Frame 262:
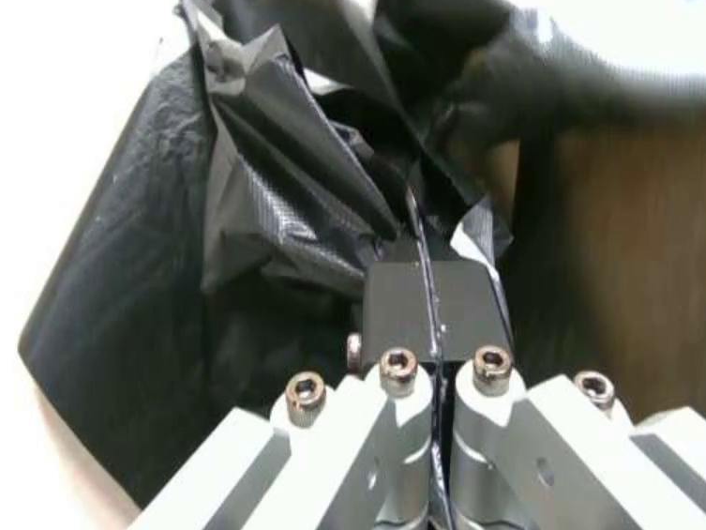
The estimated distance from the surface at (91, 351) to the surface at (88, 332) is 6 millimetres.
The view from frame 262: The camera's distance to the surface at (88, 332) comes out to 189 millimetres.
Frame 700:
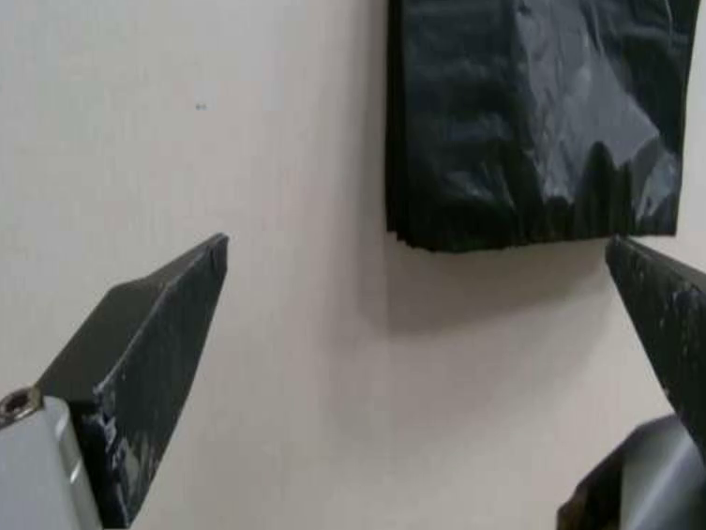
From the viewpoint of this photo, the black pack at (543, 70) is 339 millimetres away.
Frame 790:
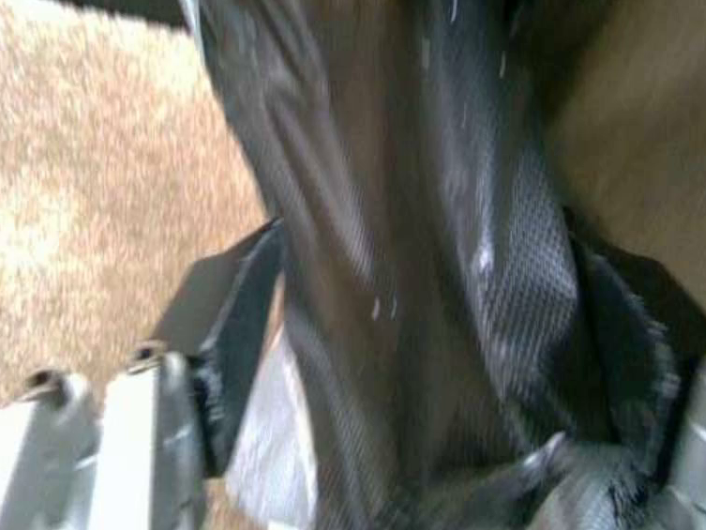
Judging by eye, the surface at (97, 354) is 289 millimetres from the camera.
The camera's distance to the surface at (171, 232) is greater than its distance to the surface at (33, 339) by 55 millimetres.
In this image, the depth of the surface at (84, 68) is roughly 329 millimetres.
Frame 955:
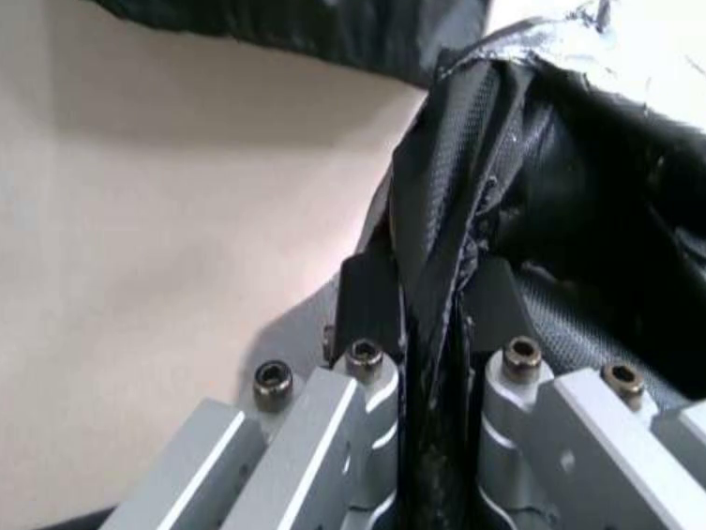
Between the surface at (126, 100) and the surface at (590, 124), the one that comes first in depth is the surface at (590, 124).
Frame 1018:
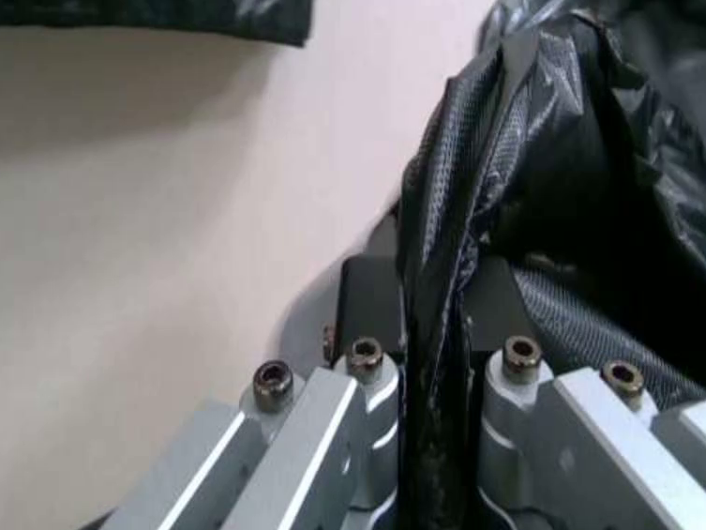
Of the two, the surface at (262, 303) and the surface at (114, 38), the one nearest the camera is the surface at (114, 38).
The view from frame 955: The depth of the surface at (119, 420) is 379 millimetres.
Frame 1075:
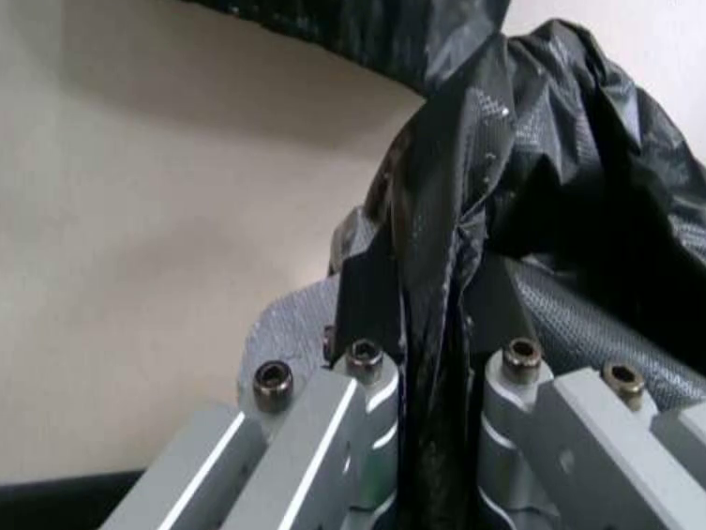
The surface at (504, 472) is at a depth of 97 millimetres.
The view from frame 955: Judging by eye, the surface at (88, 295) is 325 millimetres from the camera.
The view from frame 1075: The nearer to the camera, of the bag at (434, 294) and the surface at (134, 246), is the bag at (434, 294).
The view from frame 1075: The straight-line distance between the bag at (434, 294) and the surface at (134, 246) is 289 millimetres.
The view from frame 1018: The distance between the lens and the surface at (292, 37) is 332 millimetres.
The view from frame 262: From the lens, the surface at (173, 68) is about 200 millimetres away.
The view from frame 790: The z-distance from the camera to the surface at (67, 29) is 329 millimetres.
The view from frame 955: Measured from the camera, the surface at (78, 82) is 268 millimetres away.
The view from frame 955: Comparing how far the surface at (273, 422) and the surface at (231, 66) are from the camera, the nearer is the surface at (273, 422).
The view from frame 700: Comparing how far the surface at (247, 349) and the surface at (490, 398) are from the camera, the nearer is the surface at (247, 349).
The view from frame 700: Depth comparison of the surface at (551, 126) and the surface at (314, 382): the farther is the surface at (314, 382).
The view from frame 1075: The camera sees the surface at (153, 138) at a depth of 311 millimetres.
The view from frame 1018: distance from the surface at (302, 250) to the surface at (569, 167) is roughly 365 millimetres
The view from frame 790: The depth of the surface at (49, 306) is 284 millimetres.
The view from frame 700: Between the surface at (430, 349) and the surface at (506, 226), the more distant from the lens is the surface at (430, 349).
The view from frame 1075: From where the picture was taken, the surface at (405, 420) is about 107 millimetres away.
